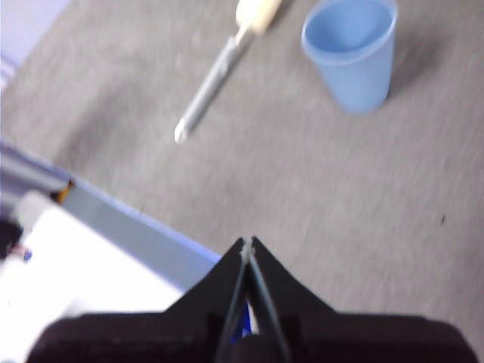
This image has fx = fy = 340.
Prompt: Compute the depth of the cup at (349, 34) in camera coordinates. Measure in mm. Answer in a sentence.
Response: The camera sees the cup at (349, 34) at a depth of 350 millimeters.

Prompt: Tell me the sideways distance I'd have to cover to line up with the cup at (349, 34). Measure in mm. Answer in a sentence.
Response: Lining my fingers up with the cup at (349, 34) takes a sideways move of 104 millimeters right.

